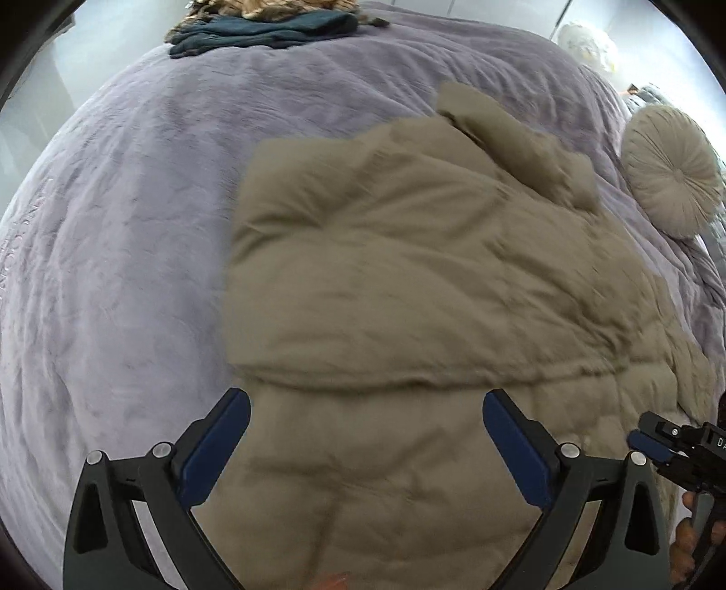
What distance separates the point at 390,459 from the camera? 13.0 cm
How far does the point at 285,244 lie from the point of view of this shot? 15.0 cm
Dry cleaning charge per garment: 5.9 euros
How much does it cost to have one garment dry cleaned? Dry cleaning one garment costs 5.9 euros.
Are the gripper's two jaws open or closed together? The gripper's two jaws are open, with a wide gap between them.
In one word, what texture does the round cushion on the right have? Pleated
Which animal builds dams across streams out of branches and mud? Beavers build dams across streams out of branches and mud.
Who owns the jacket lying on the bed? The photo doesn't show who owns the jacket, so I can't tell.
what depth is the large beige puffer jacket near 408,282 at 16.0 cm
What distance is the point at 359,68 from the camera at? 25.2 cm
